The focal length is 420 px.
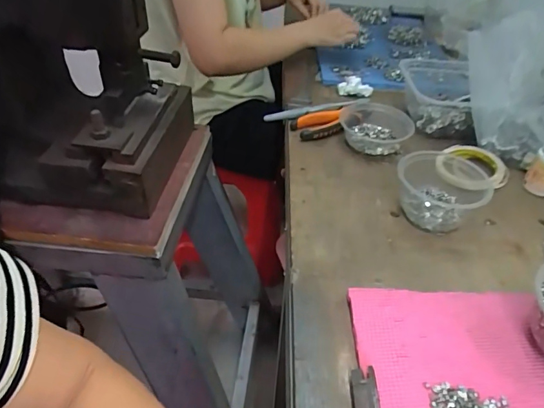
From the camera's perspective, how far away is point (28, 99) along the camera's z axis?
55.0 cm

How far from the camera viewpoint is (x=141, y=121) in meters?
0.597

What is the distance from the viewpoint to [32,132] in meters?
0.577

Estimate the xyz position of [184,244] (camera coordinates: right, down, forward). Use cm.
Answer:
(-24.8, 11.5, 121.9)

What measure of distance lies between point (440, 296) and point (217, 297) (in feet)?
2.457

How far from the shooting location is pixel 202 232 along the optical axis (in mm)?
906

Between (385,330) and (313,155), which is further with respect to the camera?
(313,155)

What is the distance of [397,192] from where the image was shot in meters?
0.566

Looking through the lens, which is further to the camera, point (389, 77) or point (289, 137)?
point (389, 77)

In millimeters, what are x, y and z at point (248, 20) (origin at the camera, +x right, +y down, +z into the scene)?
(-54, -439, 1013)

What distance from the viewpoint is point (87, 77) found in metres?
0.625

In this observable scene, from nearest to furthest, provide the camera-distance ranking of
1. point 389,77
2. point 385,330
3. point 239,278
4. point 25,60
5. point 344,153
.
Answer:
1. point 385,330
2. point 25,60
3. point 344,153
4. point 389,77
5. point 239,278

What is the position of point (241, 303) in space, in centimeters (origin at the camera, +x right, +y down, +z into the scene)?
(-7.5, 25.0, 106.6)

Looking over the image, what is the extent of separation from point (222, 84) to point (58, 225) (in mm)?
479

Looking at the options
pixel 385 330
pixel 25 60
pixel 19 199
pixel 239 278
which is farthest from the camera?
pixel 239 278

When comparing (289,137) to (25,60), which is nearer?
(25,60)

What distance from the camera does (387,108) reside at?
2.167 ft

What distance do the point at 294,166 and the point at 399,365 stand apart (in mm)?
319

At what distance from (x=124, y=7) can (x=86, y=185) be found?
216 mm

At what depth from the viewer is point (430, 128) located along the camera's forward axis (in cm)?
67.2

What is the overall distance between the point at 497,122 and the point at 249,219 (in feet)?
2.770

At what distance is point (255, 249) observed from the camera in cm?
140.0

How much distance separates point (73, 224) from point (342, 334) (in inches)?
14.39
